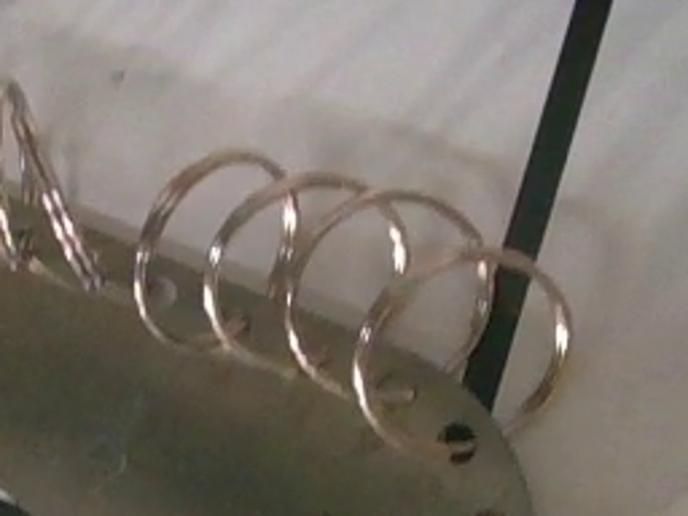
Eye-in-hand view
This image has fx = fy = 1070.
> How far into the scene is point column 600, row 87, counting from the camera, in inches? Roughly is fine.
5 in
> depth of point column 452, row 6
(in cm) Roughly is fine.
13 cm
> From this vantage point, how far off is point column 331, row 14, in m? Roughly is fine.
0.13 m
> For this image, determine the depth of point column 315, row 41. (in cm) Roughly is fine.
13 cm
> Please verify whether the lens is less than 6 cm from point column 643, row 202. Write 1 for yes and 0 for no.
0
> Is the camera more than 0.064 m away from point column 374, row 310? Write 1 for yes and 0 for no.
1
